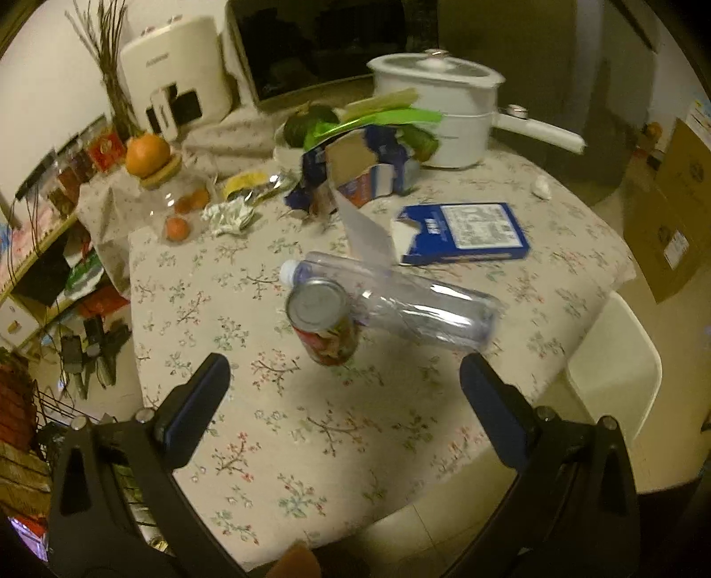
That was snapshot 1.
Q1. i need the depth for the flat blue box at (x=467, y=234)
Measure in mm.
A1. 312

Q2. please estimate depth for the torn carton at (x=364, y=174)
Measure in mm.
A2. 342

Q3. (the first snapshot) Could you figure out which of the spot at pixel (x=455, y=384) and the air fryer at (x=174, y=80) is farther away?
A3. air fryer at (x=174, y=80)

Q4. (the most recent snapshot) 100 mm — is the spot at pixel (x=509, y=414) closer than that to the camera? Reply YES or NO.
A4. YES

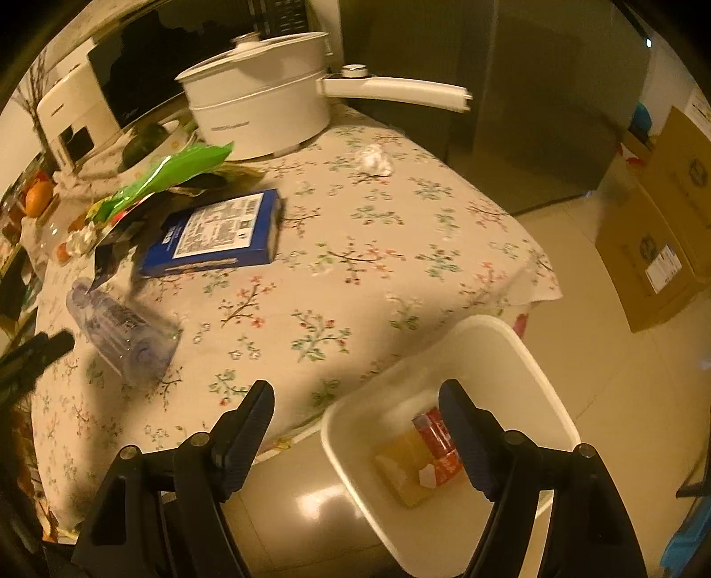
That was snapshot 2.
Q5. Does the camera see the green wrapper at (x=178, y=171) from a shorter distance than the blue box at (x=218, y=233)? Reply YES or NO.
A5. YES

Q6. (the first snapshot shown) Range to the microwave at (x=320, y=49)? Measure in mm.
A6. 385

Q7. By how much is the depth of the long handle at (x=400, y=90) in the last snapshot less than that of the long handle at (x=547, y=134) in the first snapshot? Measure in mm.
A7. 81

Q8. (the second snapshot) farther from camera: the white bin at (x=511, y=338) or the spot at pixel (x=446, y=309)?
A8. white bin at (x=511, y=338)

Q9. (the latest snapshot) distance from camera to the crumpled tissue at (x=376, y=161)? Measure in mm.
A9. 291

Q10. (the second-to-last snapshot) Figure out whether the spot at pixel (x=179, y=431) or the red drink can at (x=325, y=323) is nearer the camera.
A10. spot at pixel (x=179, y=431)

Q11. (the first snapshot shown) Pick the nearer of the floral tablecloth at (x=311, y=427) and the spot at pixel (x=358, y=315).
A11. floral tablecloth at (x=311, y=427)

